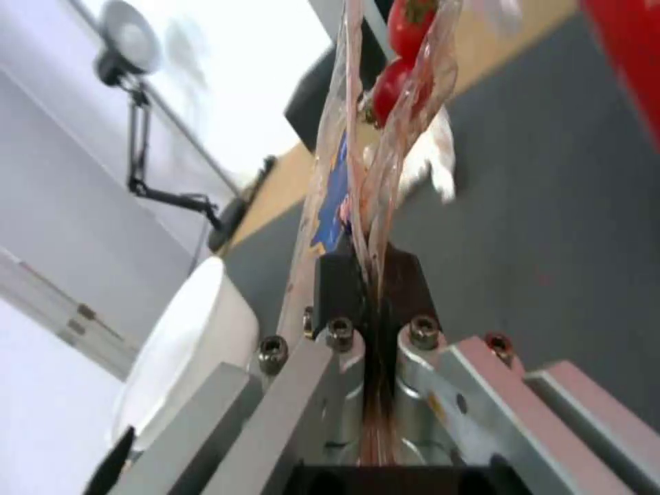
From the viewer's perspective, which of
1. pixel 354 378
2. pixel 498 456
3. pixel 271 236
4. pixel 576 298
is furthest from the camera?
pixel 271 236

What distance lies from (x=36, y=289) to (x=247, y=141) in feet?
2.269

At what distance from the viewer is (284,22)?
2.516 ft

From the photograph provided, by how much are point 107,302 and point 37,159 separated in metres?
0.413

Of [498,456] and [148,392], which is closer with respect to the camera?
[498,456]

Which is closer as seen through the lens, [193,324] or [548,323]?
[548,323]

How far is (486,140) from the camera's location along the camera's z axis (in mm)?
372

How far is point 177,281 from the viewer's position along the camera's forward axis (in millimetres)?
1361

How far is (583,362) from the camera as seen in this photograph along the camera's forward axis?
0.204 metres

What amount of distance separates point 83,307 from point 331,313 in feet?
3.993

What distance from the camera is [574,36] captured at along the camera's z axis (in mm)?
359

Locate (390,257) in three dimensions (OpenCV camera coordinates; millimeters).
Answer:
(21, 3, 122)

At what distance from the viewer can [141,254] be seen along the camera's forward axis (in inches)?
50.56

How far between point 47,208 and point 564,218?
54.44 inches

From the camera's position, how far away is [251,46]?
82.9cm

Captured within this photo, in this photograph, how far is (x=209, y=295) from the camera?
55.8 centimetres

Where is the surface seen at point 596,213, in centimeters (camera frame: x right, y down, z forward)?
(19.7, -1.9, 24.6)

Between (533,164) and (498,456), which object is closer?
(498,456)

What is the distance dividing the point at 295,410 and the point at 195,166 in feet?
3.790

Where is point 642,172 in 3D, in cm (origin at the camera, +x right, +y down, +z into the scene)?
(22.3, -4.0, 23.8)

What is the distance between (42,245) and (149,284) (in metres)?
0.334

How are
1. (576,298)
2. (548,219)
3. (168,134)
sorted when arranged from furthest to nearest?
(168,134) > (548,219) > (576,298)

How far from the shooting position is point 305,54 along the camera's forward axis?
0.799 m
